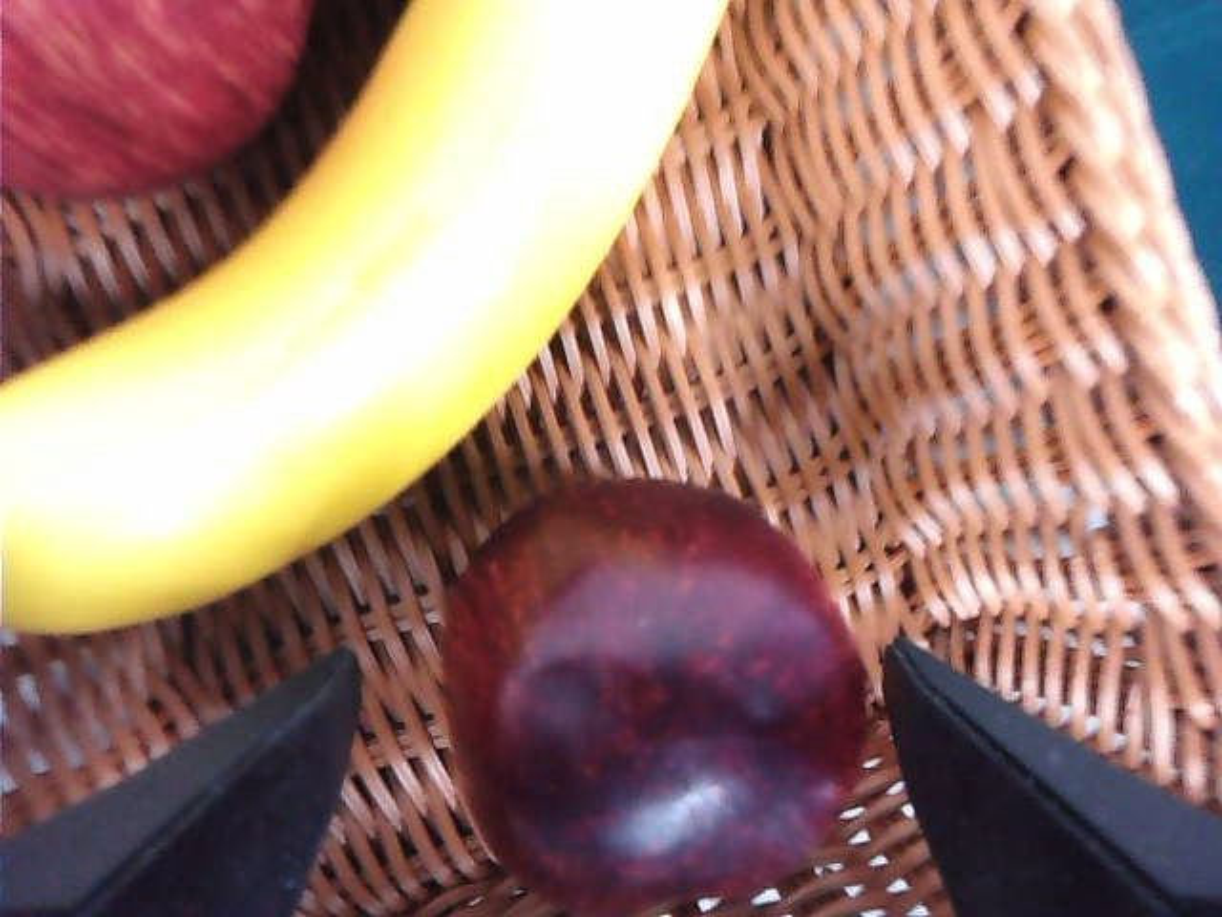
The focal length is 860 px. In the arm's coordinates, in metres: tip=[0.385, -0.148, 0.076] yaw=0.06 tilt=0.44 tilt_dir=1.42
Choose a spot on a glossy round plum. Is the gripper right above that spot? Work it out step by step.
Glossy round plum: pixel (653, 694)
Going straight down, the gripper lands at: (632, 667)
Gap right in the picture ≈ 0.001 m
Gap up in the picture ≈ 0.000 m
Picture right, in the arm's axes = (cos(yaw), sin(yaw)) = (cos(0.06), sin(0.06)) = (0.998, 0.060)
Picture up, in the arm's axes = (-sin(yaw), cos(yaw)) = (-0.060, 0.998)
Move = gap right × picture right + gap up × picture up = 0.001 × (0.998, 0.060) + 0.000 × (-0.060, 0.998) = (0.001, 0.000) m
Goal = tip + move = (0.385, -0.148) + (0.001, 0.000) = (0.386, -0.148) m
Distance to move = √(0.001² + 0.000²) = 0.001 m
Lined up (within 0.02 m)? 0.001 < 0.02, so yes
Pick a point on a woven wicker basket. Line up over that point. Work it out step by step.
Woven wicker basket: pixel (993, 383)
Going straight down, the gripper lands at: (632, 667)
Gap right in the picture ≈ 0.061 m
Gap up in the picture ≈ 0.042 m
Picture right, in the arm's axes = (cos(yaw), sin(yaw)) = (cos(0.06), sin(0.06)) = (0.998, 0.060)
Picture up, in the arm's axes = (-sin(yaw), cos(yaw)) = (-0.060, 0.998)
Move = gap right × picture right + gap up × picture up = 0.061 × (0.998, 0.060) + 0.042 × (-0.060, 0.998) = (0.058, 0.046) m
Goal = tip + move = (0.385, -0.148) + (0.058, 0.046) = (0.443, -0.102) m
Distance to move = √(0.058² + 0.046²) = 0.074 m
Lined up to begin with (within 0.02 m)? 0.074 ≥ 0.02, so no
